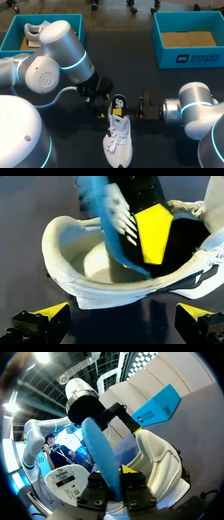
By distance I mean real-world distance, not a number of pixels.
Say how far pixel [6, 200] is from pixel [104, 337].
Answer: Estimated: 0.340 m.
If you stretched a string from pixel [148, 236] straight to pixel [10, 285], how long would it be?
Answer: 0.225 m
Between pixel [6, 200] and pixel [151, 179], which is nearer the lens?
Answer: Pixel [151, 179] is closer to the camera.
Is pixel [173, 196] further away from the camera than pixel [104, 337]? Reply YES or NO.
Answer: YES
What's the 3D distance pixel [5, 301] to pixel [173, 196]?
Answer: About 0.355 m.
Identify the one closer to the camera: pixel [148, 236] or pixel [5, 301].
Answer: Pixel [148, 236], it seems.
What's the camera's distance to pixel [10, 285]?
Answer: About 0.199 m from the camera.
